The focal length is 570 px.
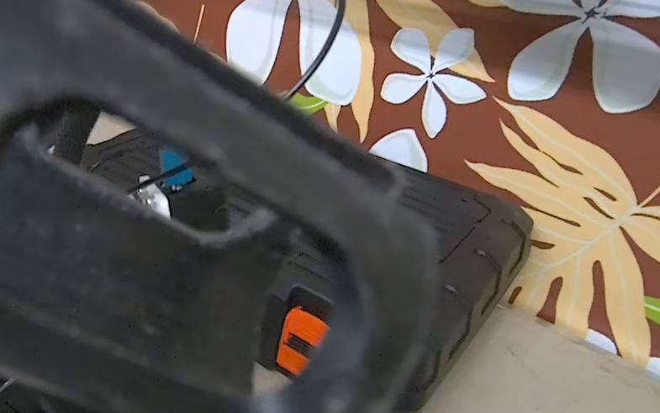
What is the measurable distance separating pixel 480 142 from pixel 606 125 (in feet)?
0.307

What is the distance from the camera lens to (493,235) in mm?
522

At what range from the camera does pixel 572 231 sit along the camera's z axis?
0.588 m

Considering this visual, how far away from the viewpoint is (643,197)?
21.86 inches

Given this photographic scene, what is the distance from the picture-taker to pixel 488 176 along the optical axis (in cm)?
61.0

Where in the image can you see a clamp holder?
(128, 264)

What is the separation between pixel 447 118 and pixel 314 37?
0.164m

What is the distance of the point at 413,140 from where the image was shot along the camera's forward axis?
2.086 ft

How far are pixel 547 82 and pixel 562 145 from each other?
52 mm

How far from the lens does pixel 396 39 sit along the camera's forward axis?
0.617 meters

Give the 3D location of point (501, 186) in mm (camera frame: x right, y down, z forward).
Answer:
(146, -15, 608)

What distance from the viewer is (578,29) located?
1.786 feet

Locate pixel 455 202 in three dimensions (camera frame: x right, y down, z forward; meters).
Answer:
(0.099, -0.002, 0.562)

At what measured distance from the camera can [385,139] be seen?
2.138 feet
